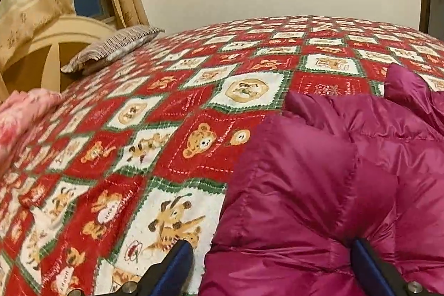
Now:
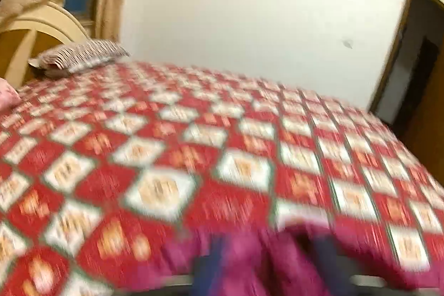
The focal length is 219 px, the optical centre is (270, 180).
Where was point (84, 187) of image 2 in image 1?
[155, 114]
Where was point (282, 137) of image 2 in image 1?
[353, 46]
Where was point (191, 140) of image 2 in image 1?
[263, 53]
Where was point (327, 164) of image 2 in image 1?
[405, 61]
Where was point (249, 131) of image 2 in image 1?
[318, 43]
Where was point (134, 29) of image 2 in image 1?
[159, 11]
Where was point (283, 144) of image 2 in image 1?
[357, 50]
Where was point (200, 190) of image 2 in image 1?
[291, 81]
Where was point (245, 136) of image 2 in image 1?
[317, 45]
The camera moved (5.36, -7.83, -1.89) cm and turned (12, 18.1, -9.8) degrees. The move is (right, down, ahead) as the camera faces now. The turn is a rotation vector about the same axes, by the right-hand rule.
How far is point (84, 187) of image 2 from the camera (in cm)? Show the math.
Match in image 1: (155, 114)
Lens distortion: too large to triangulate
Estimated depth ≈ 21.9 cm
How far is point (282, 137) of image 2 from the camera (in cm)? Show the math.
Match in image 1: (353, 46)
Lens distortion: too large to triangulate
Estimated depth ≈ 47.5 cm
